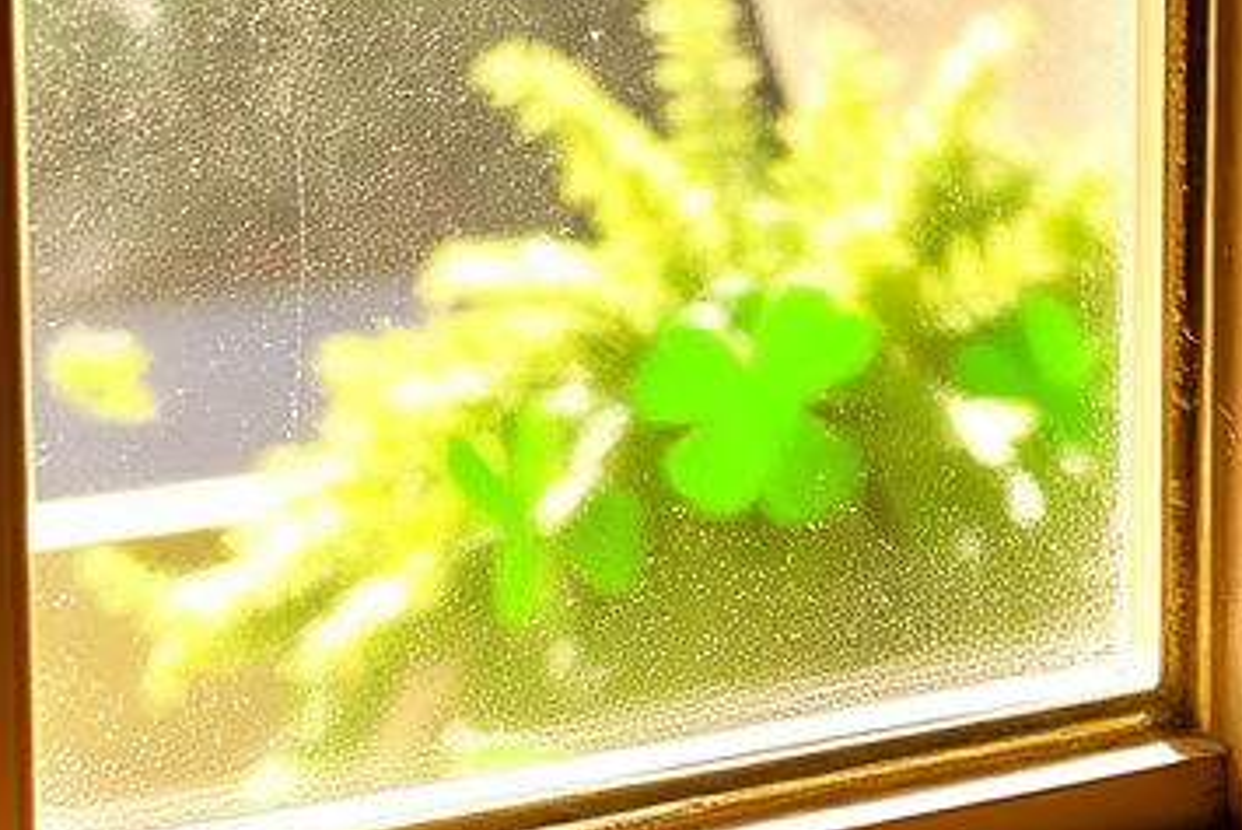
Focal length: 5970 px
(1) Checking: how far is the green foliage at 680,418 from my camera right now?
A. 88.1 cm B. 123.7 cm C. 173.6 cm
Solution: C
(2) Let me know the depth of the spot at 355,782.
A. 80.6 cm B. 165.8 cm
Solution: B
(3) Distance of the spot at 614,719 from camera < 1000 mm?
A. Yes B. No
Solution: B
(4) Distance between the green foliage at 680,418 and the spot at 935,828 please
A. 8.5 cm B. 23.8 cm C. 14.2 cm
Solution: C
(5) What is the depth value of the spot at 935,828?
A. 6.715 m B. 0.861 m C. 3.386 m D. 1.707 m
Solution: D
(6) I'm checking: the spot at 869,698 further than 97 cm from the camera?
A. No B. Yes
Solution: B
